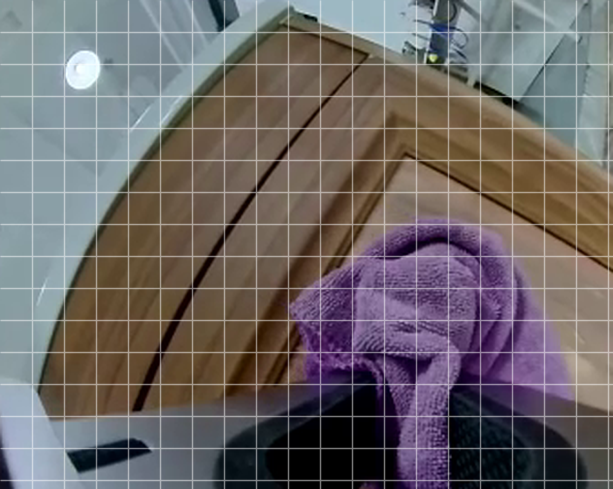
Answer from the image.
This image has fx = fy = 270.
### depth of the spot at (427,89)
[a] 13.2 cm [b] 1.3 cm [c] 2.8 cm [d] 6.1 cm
[a] 13.2 cm

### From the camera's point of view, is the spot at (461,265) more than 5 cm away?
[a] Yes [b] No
[a] Yes

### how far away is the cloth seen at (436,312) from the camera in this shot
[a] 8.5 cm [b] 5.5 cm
[a] 8.5 cm

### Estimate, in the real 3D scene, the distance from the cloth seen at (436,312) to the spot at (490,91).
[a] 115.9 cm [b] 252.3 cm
[b] 252.3 cm

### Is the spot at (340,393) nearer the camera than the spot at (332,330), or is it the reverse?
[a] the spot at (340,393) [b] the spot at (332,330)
[a] the spot at (340,393)

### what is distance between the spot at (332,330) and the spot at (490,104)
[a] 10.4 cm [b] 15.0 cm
[b] 15.0 cm

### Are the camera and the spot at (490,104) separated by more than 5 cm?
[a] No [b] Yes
[b] Yes

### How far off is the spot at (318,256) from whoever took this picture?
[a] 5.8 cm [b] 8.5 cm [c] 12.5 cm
[c] 12.5 cm

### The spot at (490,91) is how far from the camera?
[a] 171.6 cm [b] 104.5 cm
[a] 171.6 cm

